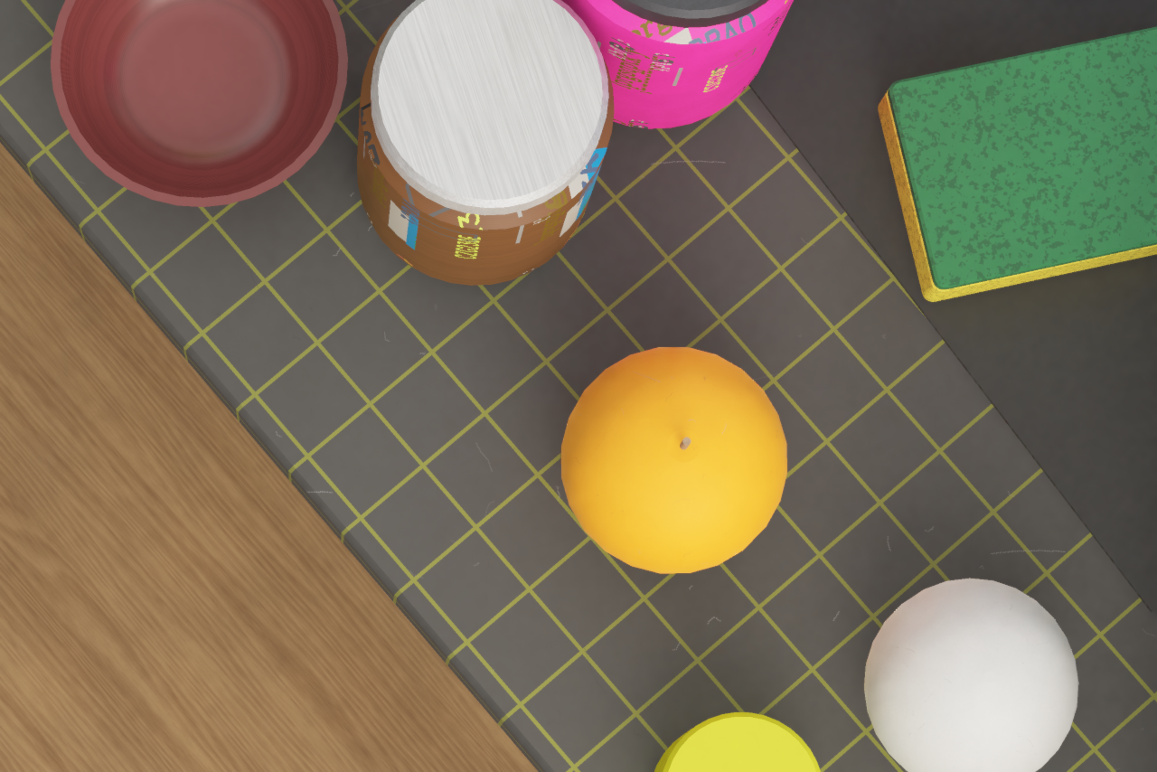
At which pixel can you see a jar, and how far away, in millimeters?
(482, 135), 1135 millimeters

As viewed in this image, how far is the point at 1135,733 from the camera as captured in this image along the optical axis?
1240 mm

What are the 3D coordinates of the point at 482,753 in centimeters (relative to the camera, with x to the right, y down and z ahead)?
(-4.7, 17.9, 187.1)

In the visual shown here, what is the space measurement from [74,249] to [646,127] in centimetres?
70.1

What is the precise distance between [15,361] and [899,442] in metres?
0.741

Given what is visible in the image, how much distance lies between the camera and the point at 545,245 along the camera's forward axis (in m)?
1.208

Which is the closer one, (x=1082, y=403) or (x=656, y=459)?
(x=656, y=459)

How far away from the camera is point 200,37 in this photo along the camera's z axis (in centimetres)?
125.1

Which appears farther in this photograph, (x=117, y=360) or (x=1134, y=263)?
(x=117, y=360)

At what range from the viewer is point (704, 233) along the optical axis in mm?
1256

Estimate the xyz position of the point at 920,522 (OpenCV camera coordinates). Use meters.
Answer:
(0.111, 0.044, 1.246)

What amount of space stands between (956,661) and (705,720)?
80mm

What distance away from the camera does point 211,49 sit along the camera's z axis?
1.250 metres

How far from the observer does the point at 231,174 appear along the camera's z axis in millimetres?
1236

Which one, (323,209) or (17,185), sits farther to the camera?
(17,185)

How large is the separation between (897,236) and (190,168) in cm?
23.1

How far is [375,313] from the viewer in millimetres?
1245

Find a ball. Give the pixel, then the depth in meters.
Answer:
[971, 681], 1.172 meters

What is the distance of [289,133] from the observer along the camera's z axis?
4.068 ft
